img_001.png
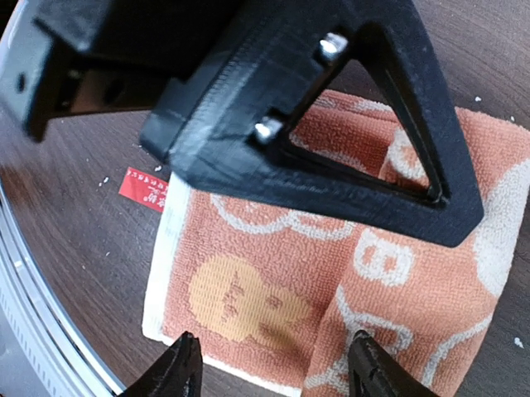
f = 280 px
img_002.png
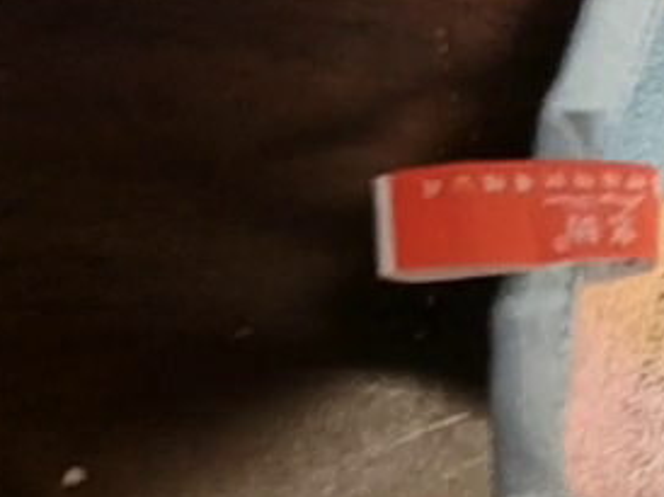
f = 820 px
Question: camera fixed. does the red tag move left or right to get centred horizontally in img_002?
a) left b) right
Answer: a

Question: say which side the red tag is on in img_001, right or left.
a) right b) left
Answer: b

